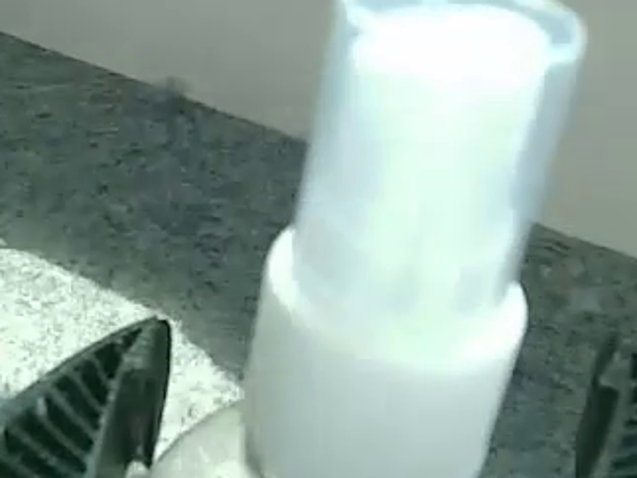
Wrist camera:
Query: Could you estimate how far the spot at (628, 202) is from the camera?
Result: 288 mm
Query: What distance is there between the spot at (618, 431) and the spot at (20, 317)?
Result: 170 mm
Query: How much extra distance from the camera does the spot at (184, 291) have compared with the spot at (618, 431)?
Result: 146 mm
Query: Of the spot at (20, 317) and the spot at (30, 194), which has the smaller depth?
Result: the spot at (20, 317)
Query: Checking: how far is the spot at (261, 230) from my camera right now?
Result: 277 mm
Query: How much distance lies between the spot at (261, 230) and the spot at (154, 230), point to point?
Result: 33 mm
